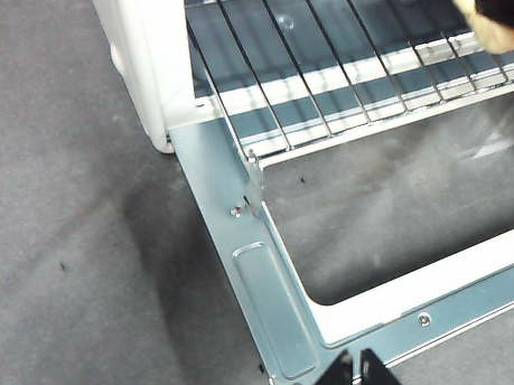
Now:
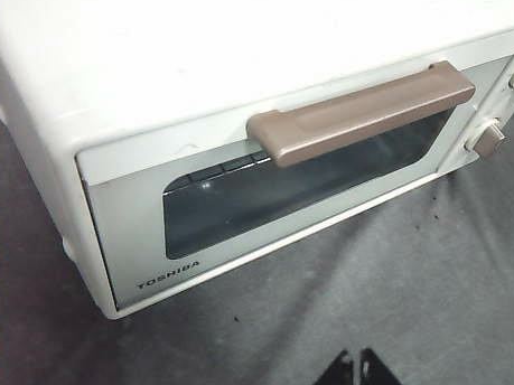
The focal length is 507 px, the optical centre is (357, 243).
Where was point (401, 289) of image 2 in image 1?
[498, 175]
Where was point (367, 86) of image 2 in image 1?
out of view
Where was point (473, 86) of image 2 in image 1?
out of view
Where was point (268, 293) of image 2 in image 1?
[341, 158]
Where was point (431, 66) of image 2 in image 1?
out of view
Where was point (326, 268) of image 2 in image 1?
[411, 139]
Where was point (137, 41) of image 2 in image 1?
out of view
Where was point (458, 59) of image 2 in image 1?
out of view
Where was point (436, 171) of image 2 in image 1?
out of view
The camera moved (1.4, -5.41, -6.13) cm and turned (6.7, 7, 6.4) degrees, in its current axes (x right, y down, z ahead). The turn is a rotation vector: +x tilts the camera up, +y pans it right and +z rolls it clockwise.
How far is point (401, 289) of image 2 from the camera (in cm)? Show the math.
Match in image 1: (498, 175)
Lens distortion: small
Corrected for the turn = (498, 175) rotated by (-6.7, -7, -6.4) degrees = (427, 224)
Parallax in y = 224 − 289 = -65 px
Pixels from centre = 224 − 243 = -19 px
Depth = (focal length × move down − pixels from centre × move ahead) / parallax = (507 × (-5.41) − (-19) × (-6.13)) / (-65) = (-2742.87 − 116.47) / (-65) = -2859.34 / (-65) = 44.0 cm
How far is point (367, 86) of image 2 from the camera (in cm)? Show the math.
Match in image 1: out of view, so can't triangulate
Estimated depth ≈ 27.7 cm
